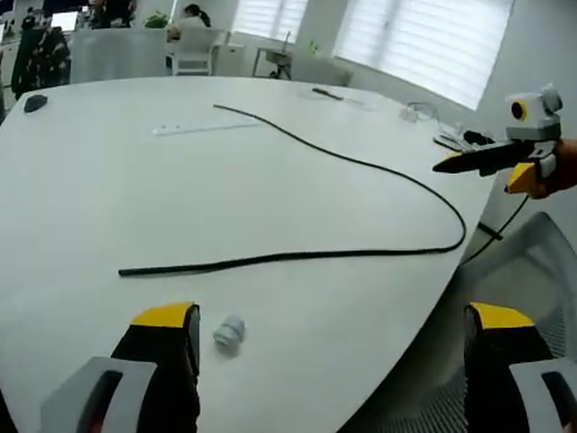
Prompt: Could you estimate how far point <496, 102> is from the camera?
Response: roughly 164.5 cm

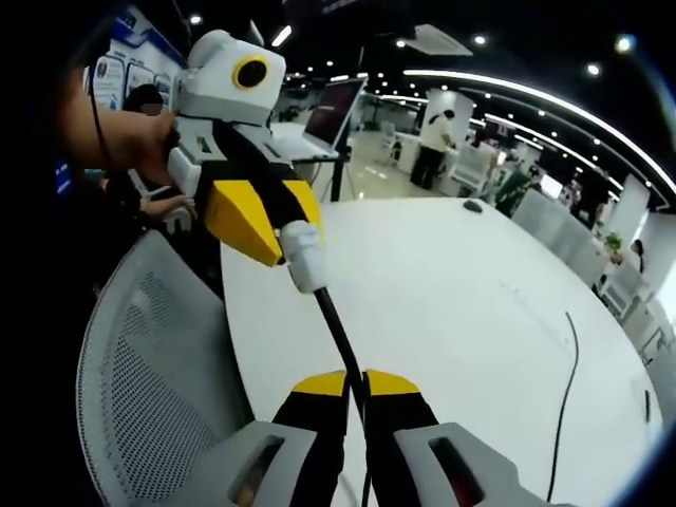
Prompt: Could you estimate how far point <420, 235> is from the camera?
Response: roughly 58.0 cm

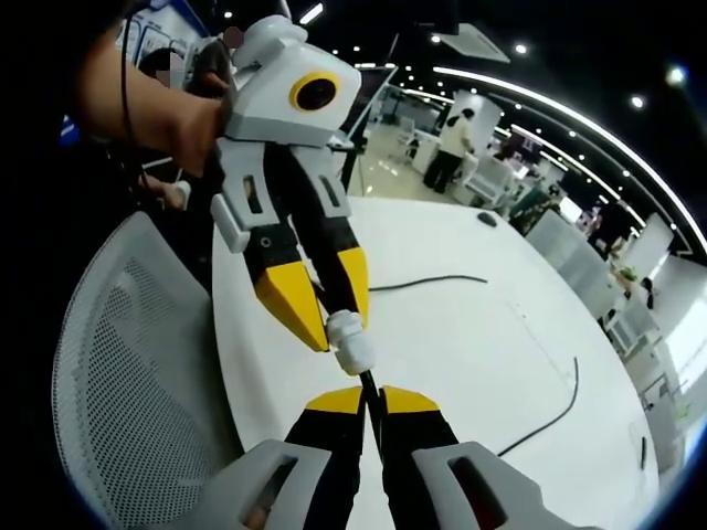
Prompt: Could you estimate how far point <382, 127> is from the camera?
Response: roughly 470.7 cm

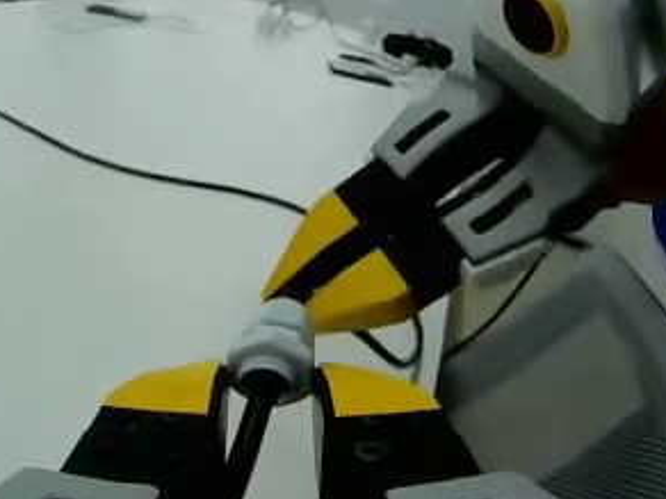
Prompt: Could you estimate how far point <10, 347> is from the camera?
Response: roughly 27.4 cm

